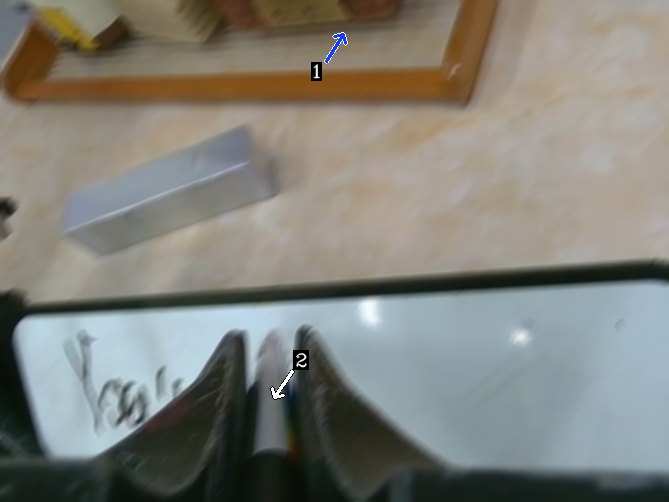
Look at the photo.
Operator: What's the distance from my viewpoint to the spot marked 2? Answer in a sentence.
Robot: The spot marked 2 appears at a camera distance of 11.2cm.
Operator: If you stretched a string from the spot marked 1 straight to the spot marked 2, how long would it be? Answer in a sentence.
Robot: The spot marked 1 and the spot marked 2 are 41.8cm apart.
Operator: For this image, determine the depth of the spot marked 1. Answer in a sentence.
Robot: The image puts the spot marked 1 at a depth of 48.0cm.
